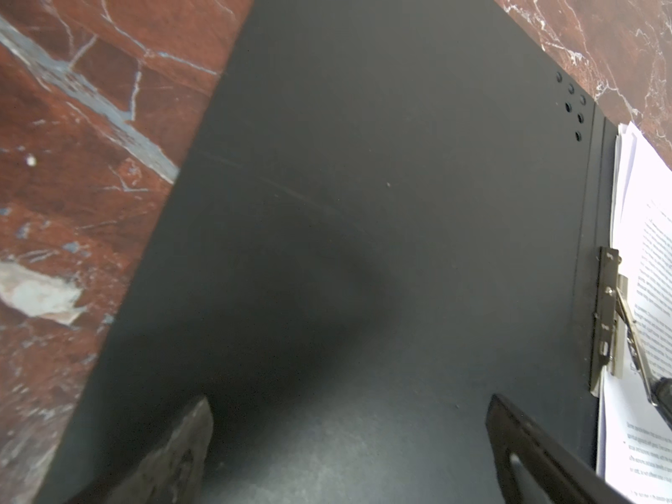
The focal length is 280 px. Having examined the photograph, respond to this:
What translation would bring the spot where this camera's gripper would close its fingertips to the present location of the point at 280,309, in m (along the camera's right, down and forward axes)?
(-0.024, -0.030, 0.018)

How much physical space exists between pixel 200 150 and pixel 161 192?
2.0 centimetres

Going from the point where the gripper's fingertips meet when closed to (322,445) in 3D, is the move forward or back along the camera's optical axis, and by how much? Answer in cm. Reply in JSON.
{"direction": "forward", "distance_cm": 1.9}

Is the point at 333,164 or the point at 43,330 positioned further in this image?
the point at 333,164

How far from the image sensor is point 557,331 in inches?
6.81

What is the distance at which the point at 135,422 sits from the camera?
9.2cm

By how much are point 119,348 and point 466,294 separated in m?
0.15

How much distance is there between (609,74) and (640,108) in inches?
2.11

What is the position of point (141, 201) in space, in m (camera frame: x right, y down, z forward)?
(-0.066, -0.016, 0.098)

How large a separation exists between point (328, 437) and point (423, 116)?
149mm

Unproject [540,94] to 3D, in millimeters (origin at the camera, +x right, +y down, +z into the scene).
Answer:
(141, -102, 188)

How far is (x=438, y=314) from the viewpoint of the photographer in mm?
140

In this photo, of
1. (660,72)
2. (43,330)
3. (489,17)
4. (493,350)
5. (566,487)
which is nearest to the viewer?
(566,487)

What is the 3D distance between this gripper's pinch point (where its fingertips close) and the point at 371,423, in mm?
35

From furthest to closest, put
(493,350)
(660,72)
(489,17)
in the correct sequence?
(660,72) > (489,17) > (493,350)

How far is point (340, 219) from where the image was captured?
0.12 metres

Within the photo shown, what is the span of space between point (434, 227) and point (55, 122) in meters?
0.15

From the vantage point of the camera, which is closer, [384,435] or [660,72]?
[384,435]

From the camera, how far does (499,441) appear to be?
0.09 meters

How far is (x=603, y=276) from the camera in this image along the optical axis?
19.5cm

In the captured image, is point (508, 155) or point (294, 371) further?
point (508, 155)

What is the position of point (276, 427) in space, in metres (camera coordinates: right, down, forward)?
(-0.022, 0.062, 0.108)

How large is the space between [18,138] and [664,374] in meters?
0.40

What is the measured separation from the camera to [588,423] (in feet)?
0.58

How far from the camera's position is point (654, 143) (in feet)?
0.83

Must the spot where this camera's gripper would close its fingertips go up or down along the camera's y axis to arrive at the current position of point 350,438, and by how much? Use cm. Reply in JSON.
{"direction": "down", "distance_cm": 2.2}

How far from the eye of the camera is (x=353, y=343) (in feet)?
0.40
